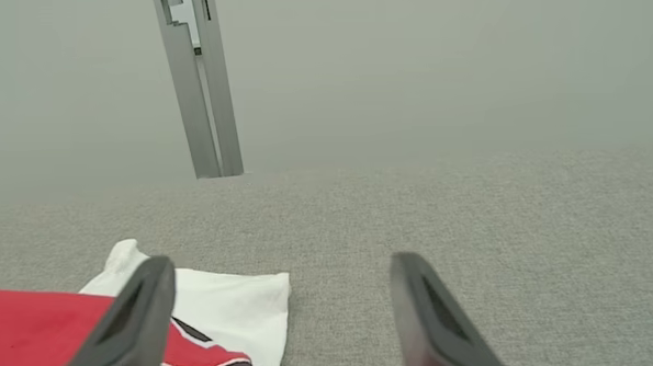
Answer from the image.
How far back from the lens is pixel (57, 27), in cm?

73

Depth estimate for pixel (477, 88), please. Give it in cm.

77

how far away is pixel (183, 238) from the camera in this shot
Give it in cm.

38

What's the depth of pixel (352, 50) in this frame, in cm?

75

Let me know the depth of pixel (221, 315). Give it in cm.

28

